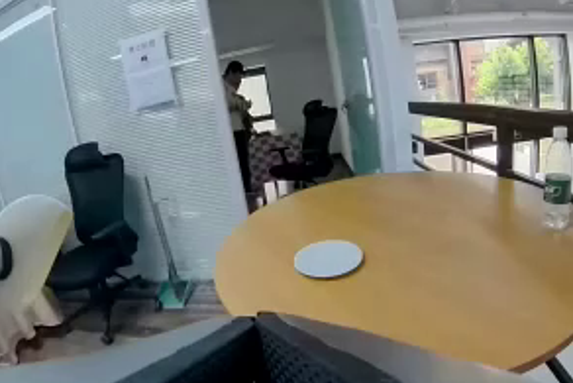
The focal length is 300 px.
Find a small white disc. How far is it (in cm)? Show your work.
Location: (328, 258)
Endpoints: (295, 260), (364, 260)
Apparent size = 364 − 295 = 69 px
Physical size ≈ 15.2 cm
Distance from the camera = focal length × physical size ÷ apparent size = 300 × 15.2 ÷ 69 = 66.1 cm
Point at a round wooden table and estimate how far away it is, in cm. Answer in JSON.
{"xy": [497, 258], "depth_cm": 49.0}
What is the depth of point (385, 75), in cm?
154.7
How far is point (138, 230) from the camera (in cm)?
196.5
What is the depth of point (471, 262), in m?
0.51
